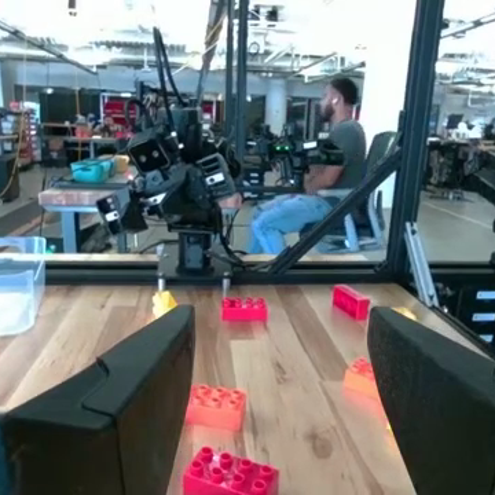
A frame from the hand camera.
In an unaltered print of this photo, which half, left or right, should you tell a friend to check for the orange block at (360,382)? right
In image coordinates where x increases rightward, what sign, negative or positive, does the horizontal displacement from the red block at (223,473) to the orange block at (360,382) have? positive
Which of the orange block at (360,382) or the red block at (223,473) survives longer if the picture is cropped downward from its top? the red block
